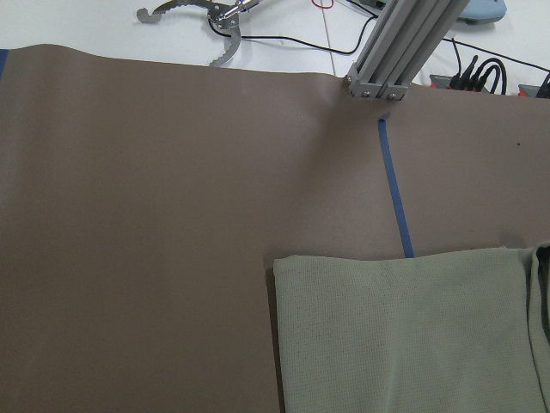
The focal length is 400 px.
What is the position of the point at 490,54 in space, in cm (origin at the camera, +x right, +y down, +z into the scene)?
(39.1, -28.0, 72.4)

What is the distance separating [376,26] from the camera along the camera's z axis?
0.403 meters

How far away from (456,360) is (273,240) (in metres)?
0.195

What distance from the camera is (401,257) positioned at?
0.393m

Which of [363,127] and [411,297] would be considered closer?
[411,297]

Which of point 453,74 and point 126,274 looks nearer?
point 126,274

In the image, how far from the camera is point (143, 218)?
1.160 ft

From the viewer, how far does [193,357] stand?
314 mm

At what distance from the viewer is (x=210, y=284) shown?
1.119 ft

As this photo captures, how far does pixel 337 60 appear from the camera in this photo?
64.2 centimetres

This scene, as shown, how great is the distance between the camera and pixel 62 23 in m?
0.553

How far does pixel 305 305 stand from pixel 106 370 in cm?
16.4

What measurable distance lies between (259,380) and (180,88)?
0.297 m

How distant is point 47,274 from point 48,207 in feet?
0.192

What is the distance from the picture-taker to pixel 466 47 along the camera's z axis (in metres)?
0.715

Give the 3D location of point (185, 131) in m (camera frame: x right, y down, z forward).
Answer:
(-0.090, -0.078, 0.400)

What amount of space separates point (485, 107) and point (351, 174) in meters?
0.226

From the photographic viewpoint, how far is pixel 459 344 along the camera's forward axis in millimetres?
362

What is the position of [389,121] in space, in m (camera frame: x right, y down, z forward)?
(0.132, -0.101, 0.464)

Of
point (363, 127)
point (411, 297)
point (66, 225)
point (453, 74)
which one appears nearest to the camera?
point (66, 225)

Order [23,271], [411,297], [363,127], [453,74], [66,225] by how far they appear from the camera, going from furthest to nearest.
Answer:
1. [453,74]
2. [363,127]
3. [411,297]
4. [66,225]
5. [23,271]

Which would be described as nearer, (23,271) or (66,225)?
(23,271)

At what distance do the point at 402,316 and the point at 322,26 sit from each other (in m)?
0.509
